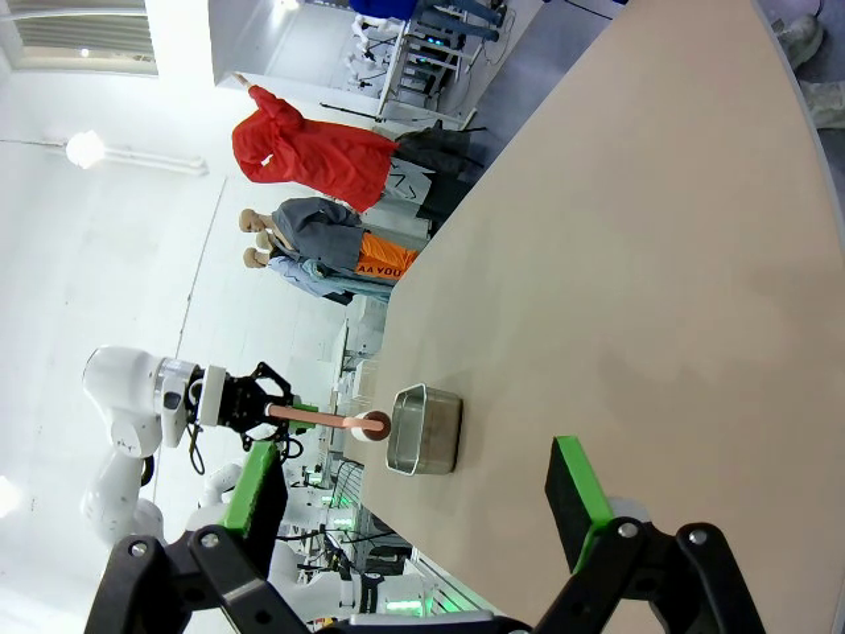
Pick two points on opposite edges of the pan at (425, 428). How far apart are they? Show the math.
Physical size ≈ 11.6 cm
Edge pixels: (419, 475), (430, 387)
Size in pixels = √((430 − 419)² + (475 − 387)²) = 89 px
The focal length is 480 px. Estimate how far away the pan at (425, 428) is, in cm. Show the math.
Distance = focal length × physical size ÷ size in pixels = 480 × 11.6 ÷ 89 = 62.6 cm
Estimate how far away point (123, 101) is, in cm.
347.2
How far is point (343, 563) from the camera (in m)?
2.024
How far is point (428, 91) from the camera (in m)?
4.426
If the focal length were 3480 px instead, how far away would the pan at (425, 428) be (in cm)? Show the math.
Distance = focal length × physical size ÷ size in pixels = 3480 × 11.6 ÷ 89 = 453.6 cm
